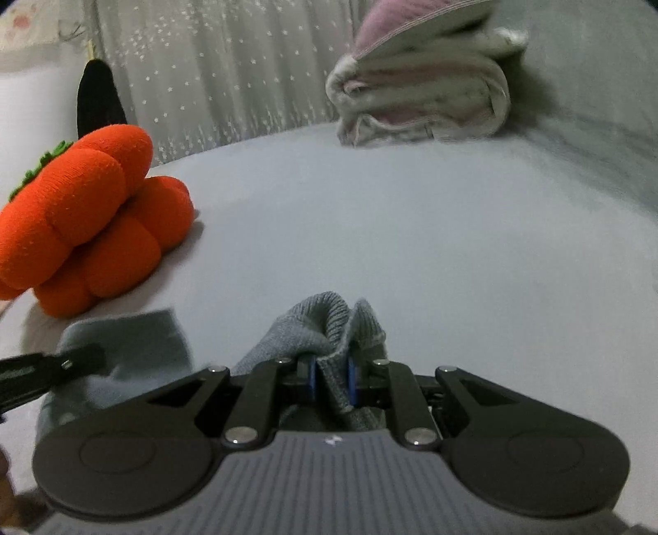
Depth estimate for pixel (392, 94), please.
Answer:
631 millimetres
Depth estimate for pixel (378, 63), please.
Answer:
580 millimetres
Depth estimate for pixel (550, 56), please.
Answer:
463 millimetres
